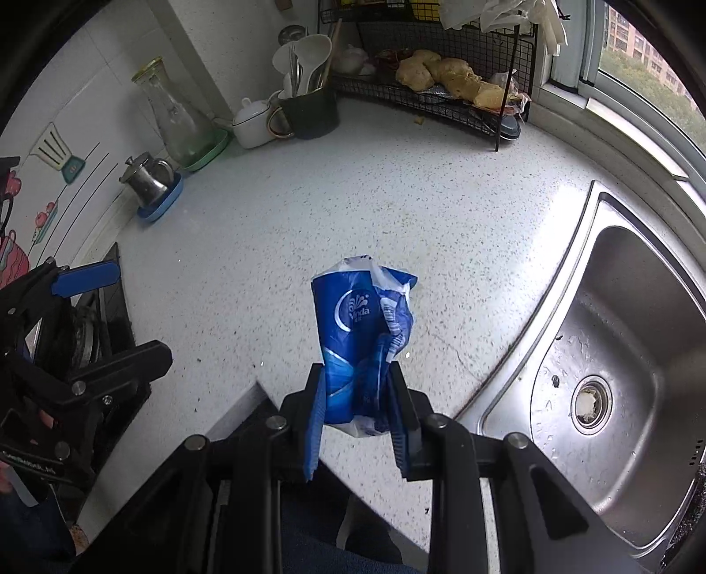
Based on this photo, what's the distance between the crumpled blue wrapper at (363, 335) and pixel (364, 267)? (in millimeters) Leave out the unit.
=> 28
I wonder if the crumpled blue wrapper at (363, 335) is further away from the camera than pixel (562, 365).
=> no
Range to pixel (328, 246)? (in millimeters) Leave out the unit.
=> 269
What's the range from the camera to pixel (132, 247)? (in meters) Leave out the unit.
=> 0.380
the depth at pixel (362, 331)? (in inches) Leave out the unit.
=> 4.2
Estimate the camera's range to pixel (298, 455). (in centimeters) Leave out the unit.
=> 6.4
